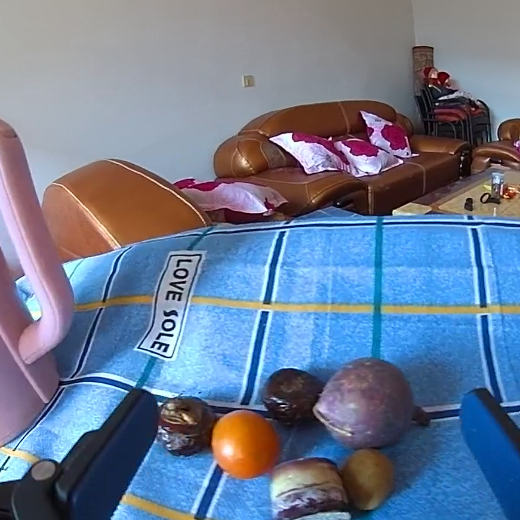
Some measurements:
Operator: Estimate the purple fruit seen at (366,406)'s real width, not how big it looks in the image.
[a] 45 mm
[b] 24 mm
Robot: a
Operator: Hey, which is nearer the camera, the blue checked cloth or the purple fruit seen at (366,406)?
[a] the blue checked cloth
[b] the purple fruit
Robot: b
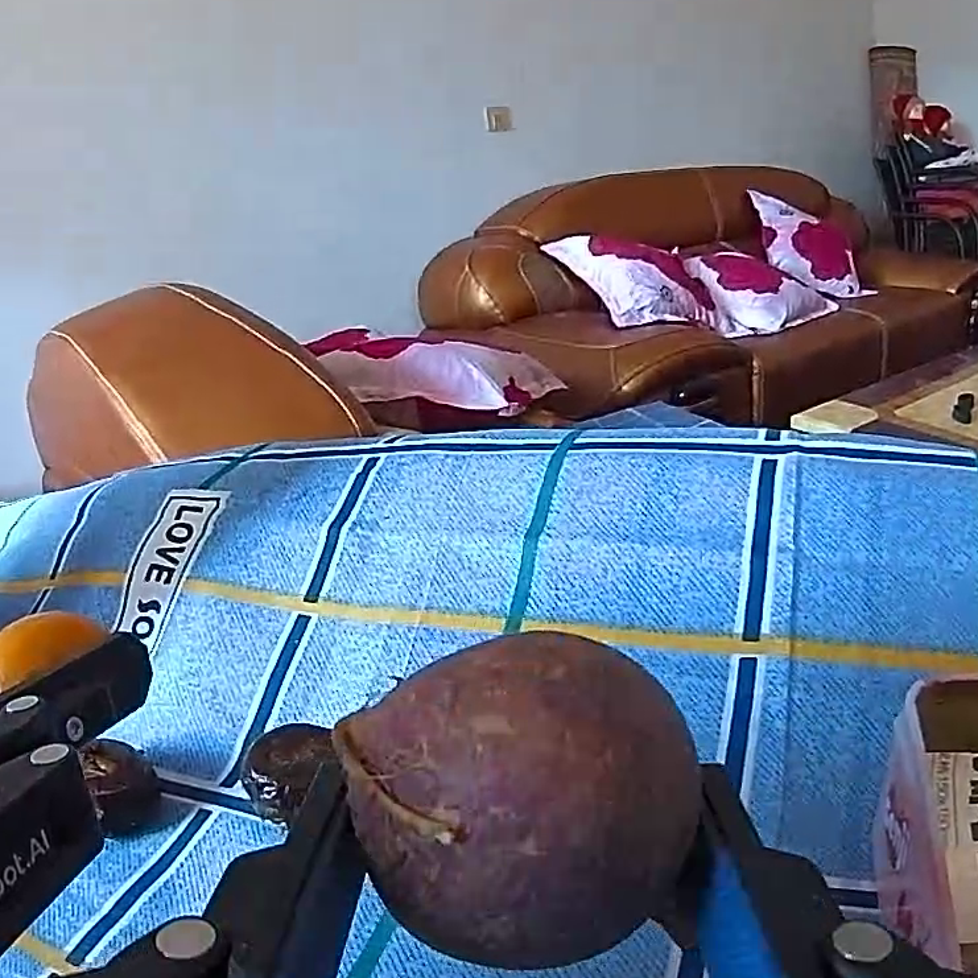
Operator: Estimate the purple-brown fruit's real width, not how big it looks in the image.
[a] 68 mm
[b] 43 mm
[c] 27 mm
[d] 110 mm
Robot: b
